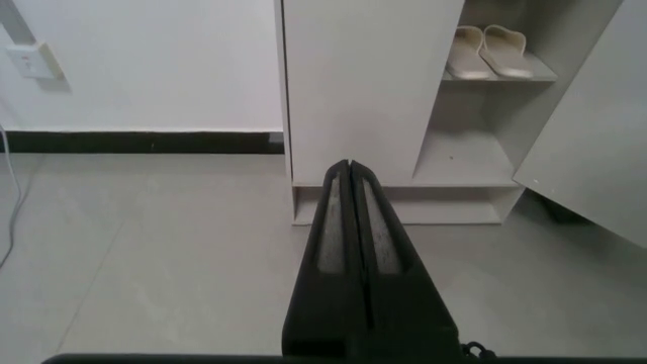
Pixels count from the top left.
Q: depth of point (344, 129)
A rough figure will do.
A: 592 millimetres
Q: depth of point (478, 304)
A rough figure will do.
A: 689 millimetres
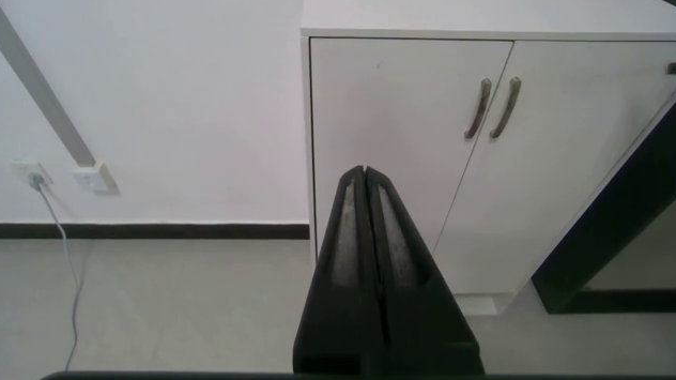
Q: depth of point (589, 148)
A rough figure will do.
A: 556 millimetres
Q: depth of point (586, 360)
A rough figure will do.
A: 945 millimetres
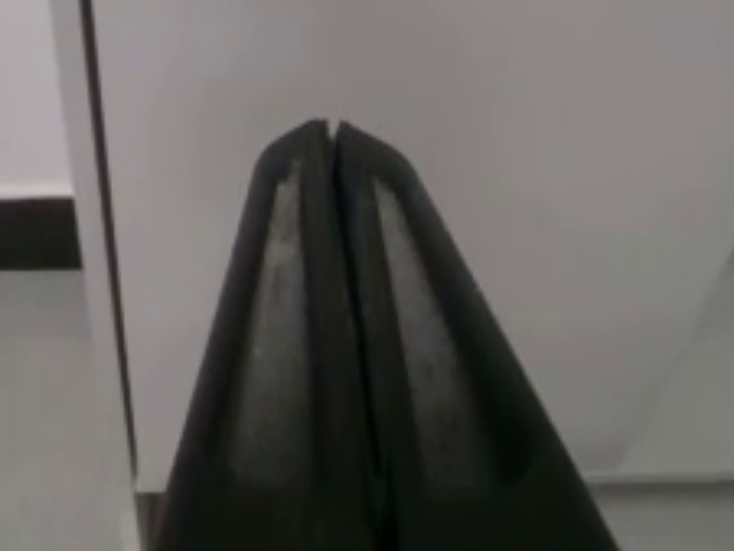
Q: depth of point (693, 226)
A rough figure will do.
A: 415 millimetres
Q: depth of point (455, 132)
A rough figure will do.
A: 358 millimetres
